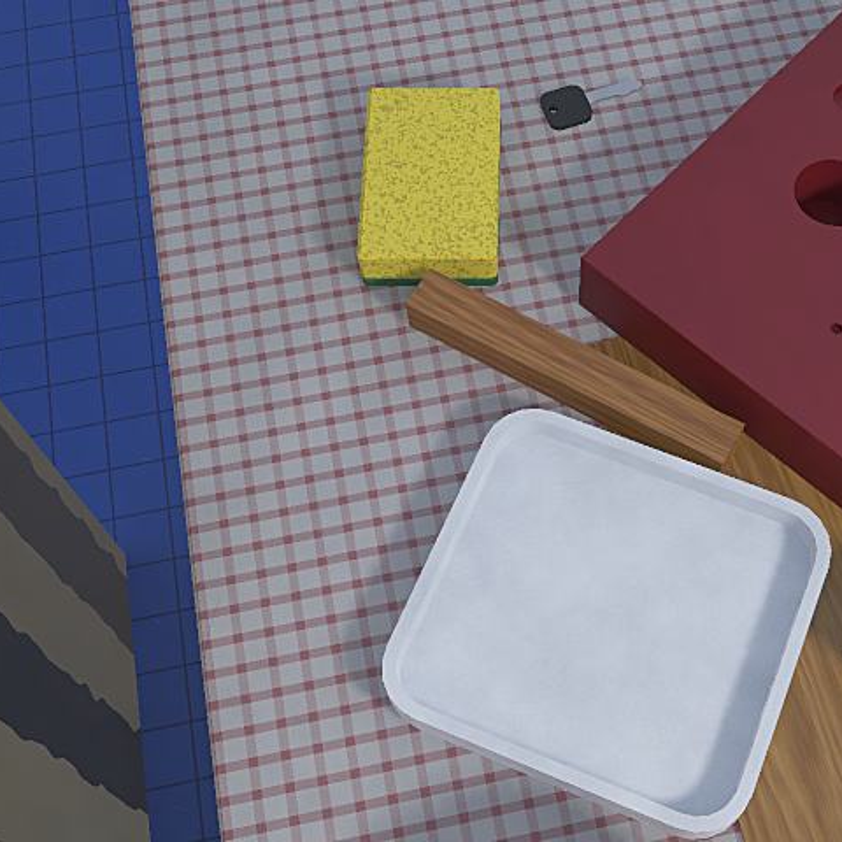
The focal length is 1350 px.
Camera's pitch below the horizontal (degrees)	64
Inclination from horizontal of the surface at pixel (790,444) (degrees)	90
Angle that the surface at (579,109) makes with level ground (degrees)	2
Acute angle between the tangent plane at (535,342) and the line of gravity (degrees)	90
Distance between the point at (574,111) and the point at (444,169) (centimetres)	8.3
